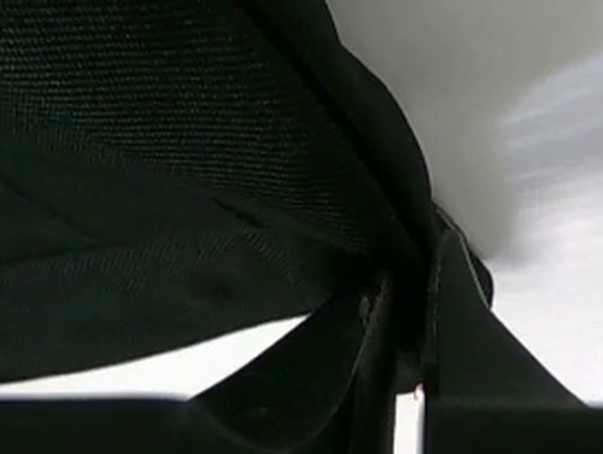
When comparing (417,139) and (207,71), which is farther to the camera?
(417,139)

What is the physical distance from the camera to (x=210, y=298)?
201mm

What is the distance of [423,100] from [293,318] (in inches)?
2.61

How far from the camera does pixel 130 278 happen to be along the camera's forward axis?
0.660 ft

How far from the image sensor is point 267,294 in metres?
0.195

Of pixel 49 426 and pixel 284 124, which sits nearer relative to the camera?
pixel 49 426

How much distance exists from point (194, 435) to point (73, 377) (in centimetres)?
22.7

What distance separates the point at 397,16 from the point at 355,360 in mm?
73

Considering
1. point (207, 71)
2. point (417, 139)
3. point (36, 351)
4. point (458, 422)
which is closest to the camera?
point (458, 422)

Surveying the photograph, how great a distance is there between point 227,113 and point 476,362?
69 mm

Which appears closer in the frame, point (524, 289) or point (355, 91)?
point (355, 91)

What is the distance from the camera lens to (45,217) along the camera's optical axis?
191mm

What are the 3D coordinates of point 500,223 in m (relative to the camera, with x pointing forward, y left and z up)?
(0.174, -0.041, 0.001)

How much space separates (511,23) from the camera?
0.456 ft

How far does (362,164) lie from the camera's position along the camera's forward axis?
0.146 metres

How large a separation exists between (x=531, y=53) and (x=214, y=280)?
8.8 cm

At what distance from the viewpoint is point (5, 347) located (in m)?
0.239

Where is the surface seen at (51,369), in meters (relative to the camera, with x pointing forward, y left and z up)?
(0.244, 0.064, -0.036)

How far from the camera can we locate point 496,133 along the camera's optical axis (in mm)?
157

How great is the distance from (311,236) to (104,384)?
4.61 inches

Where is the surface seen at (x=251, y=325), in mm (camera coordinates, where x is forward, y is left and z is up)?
(206, 11, -22)

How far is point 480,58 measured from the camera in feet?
0.480

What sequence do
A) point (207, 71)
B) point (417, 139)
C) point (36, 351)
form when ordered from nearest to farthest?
1. point (207, 71)
2. point (417, 139)
3. point (36, 351)
